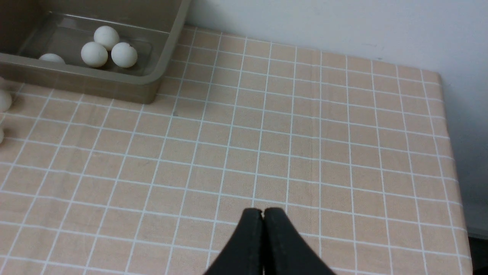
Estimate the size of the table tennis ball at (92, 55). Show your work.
Real size: about 3.8 cm
Endpoints: (85, 63), (102, 46)
Size in pixels = sqrt((102 - 85)^2 + (63 - 46)^2) = 24 px
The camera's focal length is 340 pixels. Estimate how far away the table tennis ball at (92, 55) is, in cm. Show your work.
Distance from the camera = focal length * real size / size in pixels = 340 * 3.8 / 24 = 53.8 cm
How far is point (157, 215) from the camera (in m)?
0.461
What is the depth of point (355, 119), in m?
0.579
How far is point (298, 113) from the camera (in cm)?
57.2
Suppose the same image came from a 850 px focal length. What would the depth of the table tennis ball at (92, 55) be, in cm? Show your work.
Distance from the camera = focal length * real size / size in pixels = 850 * 3.8 / 24 = 134.6 cm
